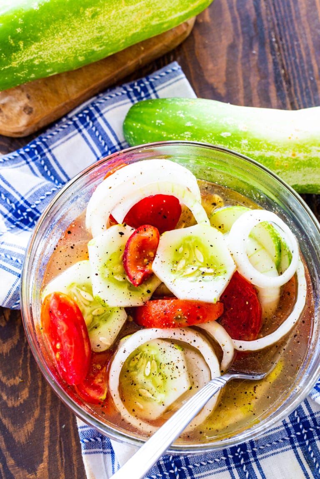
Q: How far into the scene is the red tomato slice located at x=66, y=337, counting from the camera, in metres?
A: 0.382 metres
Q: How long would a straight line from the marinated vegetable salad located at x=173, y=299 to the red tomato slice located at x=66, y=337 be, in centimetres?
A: 6.4 centimetres
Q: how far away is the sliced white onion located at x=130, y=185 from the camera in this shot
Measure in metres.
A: 0.396 metres
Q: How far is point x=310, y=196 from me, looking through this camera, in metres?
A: 0.505 metres
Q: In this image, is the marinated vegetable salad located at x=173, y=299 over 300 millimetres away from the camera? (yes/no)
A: yes
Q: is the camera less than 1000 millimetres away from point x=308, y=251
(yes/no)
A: yes
